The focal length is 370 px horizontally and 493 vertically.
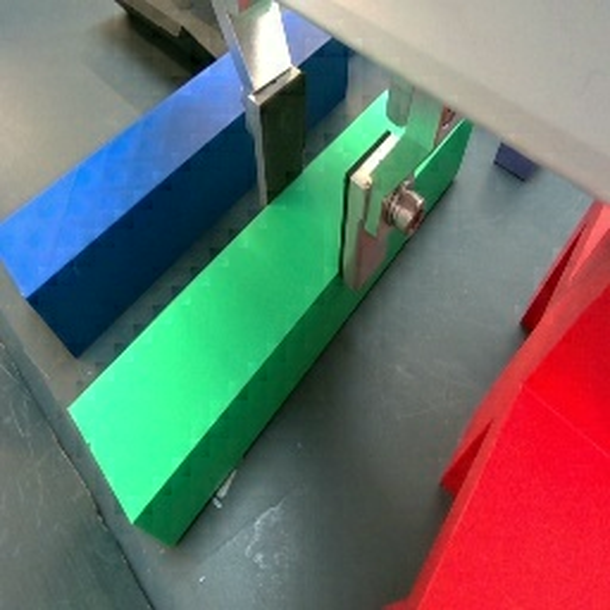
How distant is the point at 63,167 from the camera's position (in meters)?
0.226

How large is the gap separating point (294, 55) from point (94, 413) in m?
0.165

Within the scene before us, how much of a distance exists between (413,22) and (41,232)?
0.154 metres

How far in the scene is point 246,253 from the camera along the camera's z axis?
5.89 inches

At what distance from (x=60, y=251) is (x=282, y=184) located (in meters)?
0.096

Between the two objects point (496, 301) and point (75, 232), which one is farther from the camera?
point (496, 301)

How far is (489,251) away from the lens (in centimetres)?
18.9

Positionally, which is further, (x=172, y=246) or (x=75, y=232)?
(x=172, y=246)

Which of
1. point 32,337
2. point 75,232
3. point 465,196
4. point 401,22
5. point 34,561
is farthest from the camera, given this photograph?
point 465,196

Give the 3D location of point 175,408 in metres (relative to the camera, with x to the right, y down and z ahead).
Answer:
(-0.041, 0.026, 0.124)

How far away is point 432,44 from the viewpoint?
66mm

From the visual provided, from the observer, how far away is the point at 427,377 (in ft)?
0.528

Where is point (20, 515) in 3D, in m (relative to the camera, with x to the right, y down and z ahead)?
(-0.094, 0.054, 0.125)

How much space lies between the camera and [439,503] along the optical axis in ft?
0.456

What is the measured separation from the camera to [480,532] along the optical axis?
76 millimetres

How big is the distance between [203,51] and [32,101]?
0.126 meters

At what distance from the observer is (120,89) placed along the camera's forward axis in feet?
0.850

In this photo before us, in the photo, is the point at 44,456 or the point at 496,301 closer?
the point at 44,456

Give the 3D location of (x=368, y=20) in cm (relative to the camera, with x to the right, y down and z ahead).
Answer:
(1.4, -4.3, 7.4)

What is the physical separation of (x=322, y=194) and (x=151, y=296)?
0.301 ft

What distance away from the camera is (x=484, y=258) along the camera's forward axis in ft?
0.616

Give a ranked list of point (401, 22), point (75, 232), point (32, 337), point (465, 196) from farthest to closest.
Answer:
point (465, 196), point (32, 337), point (75, 232), point (401, 22)

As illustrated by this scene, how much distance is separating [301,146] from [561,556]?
0.474 ft
